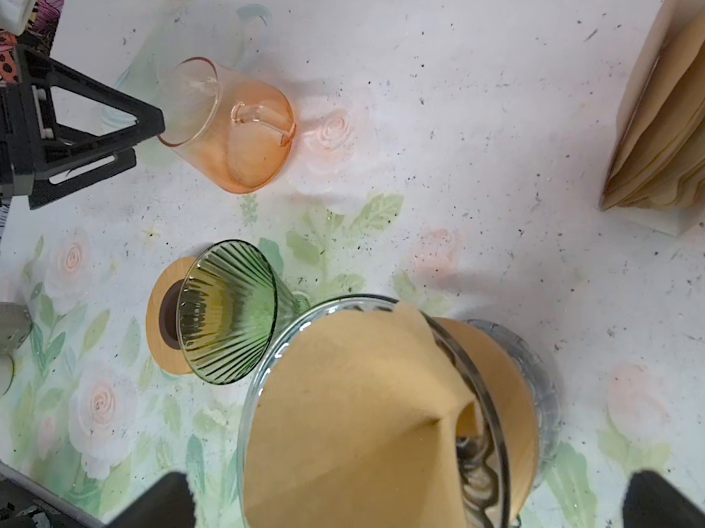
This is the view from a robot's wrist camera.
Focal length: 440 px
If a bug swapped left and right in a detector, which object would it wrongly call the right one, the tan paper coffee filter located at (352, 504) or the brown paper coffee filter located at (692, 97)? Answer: the tan paper coffee filter
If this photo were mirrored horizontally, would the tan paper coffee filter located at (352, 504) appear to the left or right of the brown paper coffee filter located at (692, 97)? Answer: right
